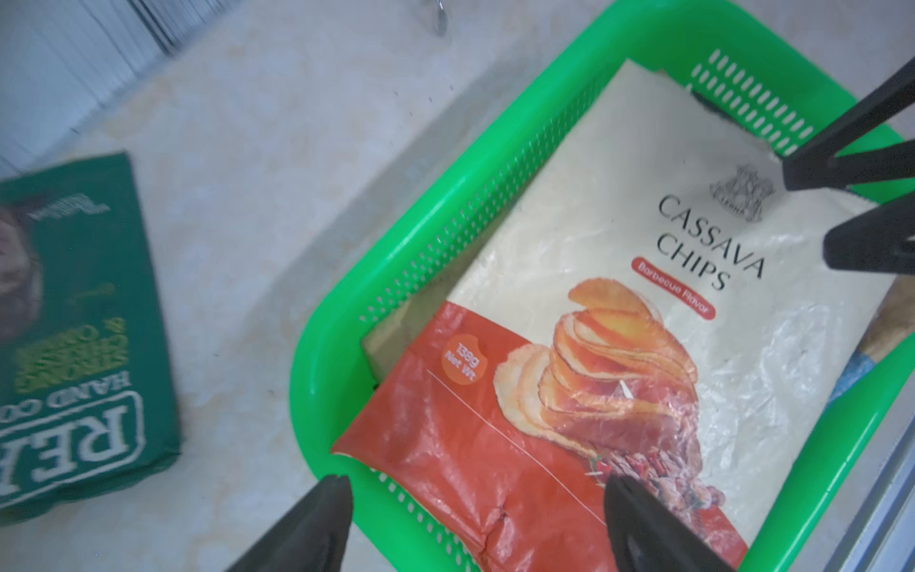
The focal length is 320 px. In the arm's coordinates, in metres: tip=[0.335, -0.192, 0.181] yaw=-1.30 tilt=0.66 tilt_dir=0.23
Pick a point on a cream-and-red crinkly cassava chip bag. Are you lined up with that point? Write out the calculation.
Cream-and-red crinkly cassava chip bag: pixel (618, 277)
Where the gripper would land, going straight down: (463, 433)
Offset right in the image ≈ 0.085 m
Offset up in the image ≈ 0.075 m
Image right, in the arm's axes = (cos(yaw), sin(yaw)) = (cos(-1.30), sin(-1.30)) = (0.267, -0.964)
Image up, in the arm's axes = (-sin(yaw), cos(yaw)) = (0.964, 0.267)
Move = offset right × image right + offset up × image up = 0.085 × (0.267, -0.964) + 0.075 × (0.964, 0.267) = (0.095, -0.062) m
Target = tip + move = (0.335, -0.192) + (0.095, -0.062) = (0.430, -0.254) m
Distance to move = √(0.095² + (-0.062)²) = 0.113 m
Lined up (within 0.02 m)? 0.113 ≥ 0.02, so no
